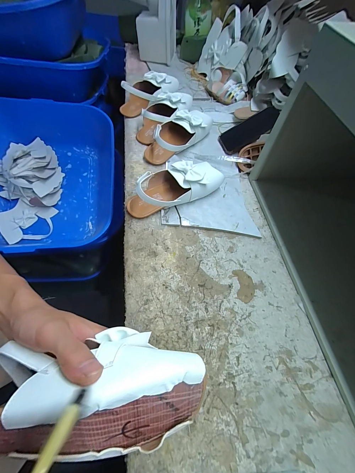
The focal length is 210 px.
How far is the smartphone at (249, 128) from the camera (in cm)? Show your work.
Opposite edges: (221, 147), (279, 113)
True size across the view ≈ 17.3 cm
Apparent size = √((279 − 221)² + (147 − 113)²) = 67 px
Depth = focal length × true size / apparent size = 210 × 17.3 / 67 = 54.2 cm
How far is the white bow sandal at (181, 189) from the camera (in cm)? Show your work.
Opposite edges: (126, 207), (222, 173)
True size across the view ≈ 21.4 cm
Apparent size = √((222 − 126)² + (207 − 173)²) = 102 px
Depth = focal length × true size / apparent size = 210 × 21.4 / 102 = 44.1 cm
